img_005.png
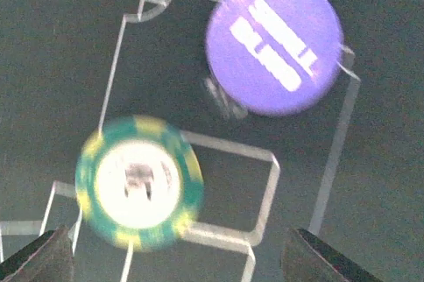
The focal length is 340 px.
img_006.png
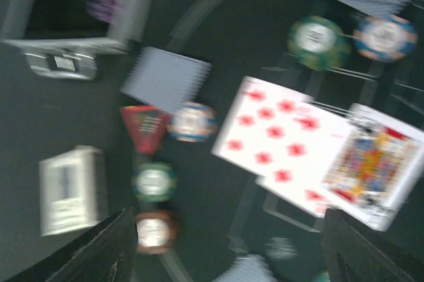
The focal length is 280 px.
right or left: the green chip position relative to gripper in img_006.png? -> right
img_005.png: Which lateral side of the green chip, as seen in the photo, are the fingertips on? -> right
